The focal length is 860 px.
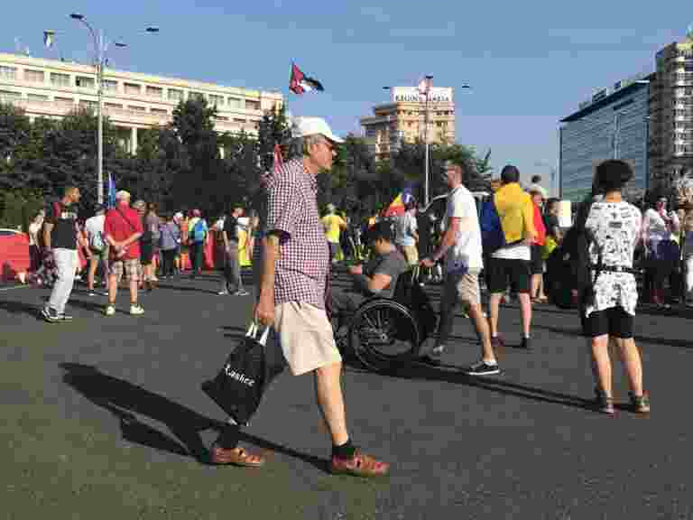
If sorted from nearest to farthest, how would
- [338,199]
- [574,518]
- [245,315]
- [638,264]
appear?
[574,518] < [245,315] < [638,264] < [338,199]

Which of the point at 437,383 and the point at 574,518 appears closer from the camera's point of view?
the point at 574,518

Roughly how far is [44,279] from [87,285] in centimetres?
117

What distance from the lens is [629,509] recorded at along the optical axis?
12.1 ft

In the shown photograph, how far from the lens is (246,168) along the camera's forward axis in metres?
50.1

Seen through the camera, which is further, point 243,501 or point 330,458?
point 330,458

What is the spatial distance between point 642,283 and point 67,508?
53.2ft

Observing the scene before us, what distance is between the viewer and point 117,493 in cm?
386

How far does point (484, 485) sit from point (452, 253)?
12.2ft

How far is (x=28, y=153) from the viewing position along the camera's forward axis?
62836mm

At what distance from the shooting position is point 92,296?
50.2ft

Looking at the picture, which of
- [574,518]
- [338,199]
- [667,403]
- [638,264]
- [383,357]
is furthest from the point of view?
[338,199]

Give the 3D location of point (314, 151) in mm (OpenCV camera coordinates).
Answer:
(-158, -537, 4231)

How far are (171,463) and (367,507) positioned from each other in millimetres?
1196

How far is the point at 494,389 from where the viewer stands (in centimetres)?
651

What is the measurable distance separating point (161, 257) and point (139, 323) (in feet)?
39.3

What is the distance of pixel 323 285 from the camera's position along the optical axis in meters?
4.28

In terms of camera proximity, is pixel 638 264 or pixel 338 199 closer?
pixel 638 264

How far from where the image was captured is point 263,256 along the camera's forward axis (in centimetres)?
408

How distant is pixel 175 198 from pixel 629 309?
41764mm

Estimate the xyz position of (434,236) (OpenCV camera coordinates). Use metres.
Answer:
(1.73, -0.46, 17.05)

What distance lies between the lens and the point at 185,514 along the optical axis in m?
3.59

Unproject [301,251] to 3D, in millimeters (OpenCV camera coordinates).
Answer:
(-216, -42, 4151)
